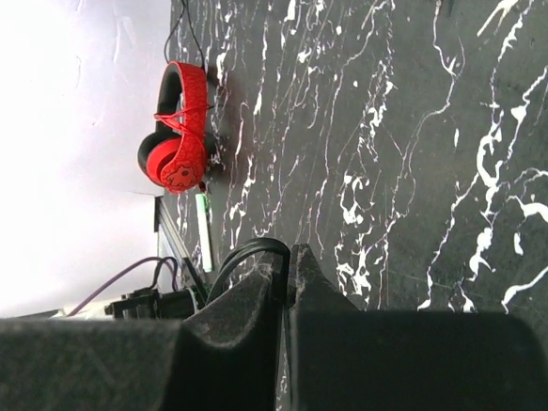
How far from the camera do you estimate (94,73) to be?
749 mm

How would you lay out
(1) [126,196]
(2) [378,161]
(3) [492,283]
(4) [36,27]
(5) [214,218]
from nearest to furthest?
(3) [492,283] → (2) [378,161] → (5) [214,218] → (4) [36,27] → (1) [126,196]

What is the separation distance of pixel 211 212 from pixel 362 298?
0.354 m

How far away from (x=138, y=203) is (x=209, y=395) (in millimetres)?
922

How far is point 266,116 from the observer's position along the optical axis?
1.446 ft

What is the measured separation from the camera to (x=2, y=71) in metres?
0.697

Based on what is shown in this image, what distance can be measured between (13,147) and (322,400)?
34.45 inches

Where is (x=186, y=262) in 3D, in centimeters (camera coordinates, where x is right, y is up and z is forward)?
(-16.0, -10.6, 77.0)

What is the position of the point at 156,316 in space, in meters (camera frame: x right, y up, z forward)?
(-0.186, -0.177, 0.669)

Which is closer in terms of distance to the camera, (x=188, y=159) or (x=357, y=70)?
(x=357, y=70)

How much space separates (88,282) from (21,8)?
57.5 centimetres

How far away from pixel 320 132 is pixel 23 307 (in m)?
0.871

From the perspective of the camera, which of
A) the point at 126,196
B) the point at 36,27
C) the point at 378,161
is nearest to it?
the point at 378,161

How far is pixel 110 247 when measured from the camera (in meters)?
0.949

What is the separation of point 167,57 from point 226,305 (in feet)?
2.502

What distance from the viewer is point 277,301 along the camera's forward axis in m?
0.093

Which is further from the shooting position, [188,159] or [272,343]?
[188,159]

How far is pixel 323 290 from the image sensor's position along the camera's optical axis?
96 millimetres

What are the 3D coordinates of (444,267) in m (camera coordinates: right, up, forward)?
(0.107, -0.039, 0.248)

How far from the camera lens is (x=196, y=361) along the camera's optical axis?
0.040 metres

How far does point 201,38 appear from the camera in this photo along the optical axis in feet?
1.954

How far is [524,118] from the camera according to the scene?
0.193 m

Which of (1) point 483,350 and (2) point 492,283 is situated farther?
(2) point 492,283
